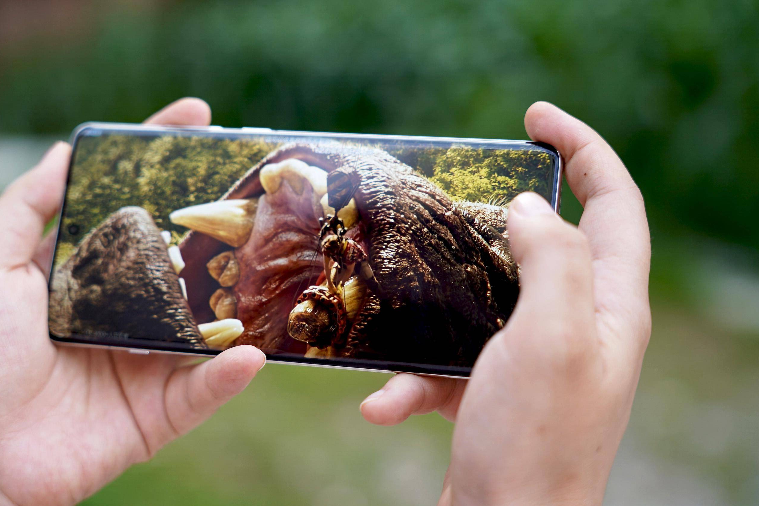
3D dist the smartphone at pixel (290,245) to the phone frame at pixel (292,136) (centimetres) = 4
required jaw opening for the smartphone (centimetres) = 7
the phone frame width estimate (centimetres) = 7
